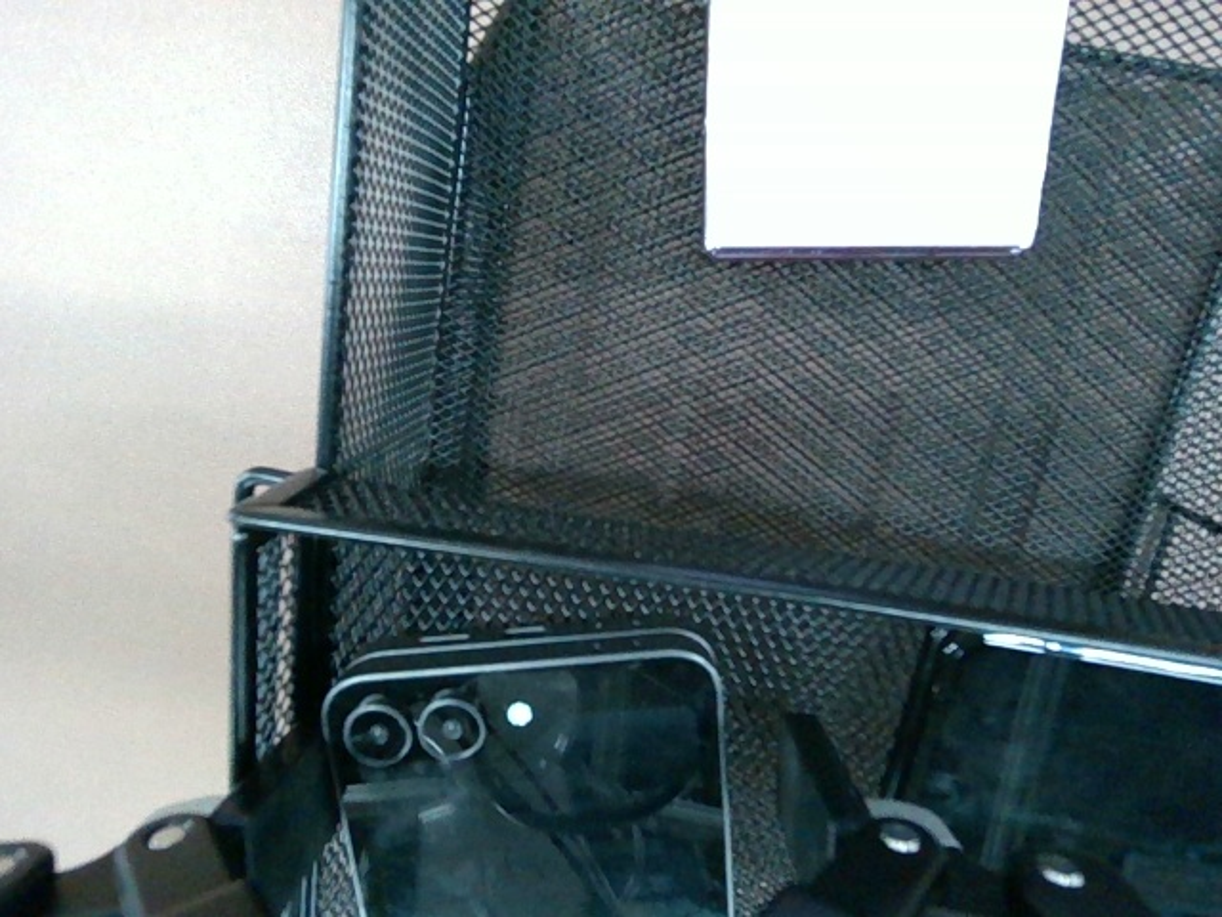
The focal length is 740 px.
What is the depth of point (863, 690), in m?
0.15
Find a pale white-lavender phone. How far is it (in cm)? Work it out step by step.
Location: (879, 127)
Endpoints: (705, 128), (1051, 128)
Apparent span = 1051 - 705 = 346 px
Physical span ≈ 7.5 cm
Depth = focal length · physical span / apparent span = 740 · 7.5 / 346 = 16.0 cm
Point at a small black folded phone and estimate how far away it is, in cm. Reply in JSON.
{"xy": [537, 782], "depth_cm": 13.7}
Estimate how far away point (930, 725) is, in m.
0.14
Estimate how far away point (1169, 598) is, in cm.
26.0
